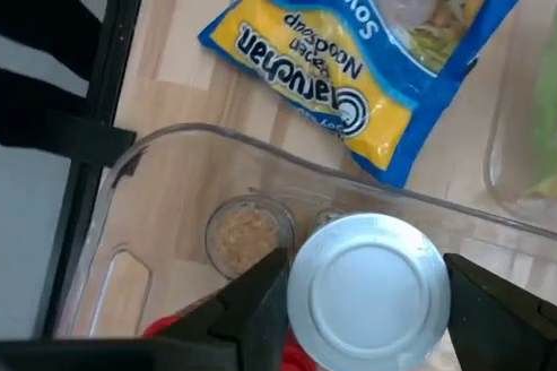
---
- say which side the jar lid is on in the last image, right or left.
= right
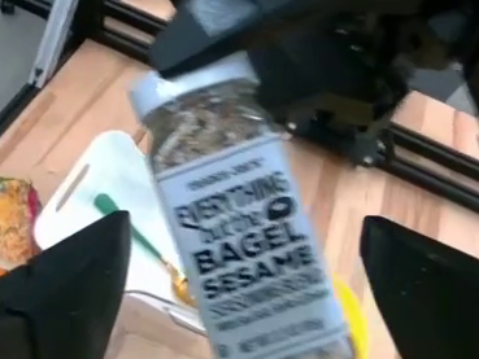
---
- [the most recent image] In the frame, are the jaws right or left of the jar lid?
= right
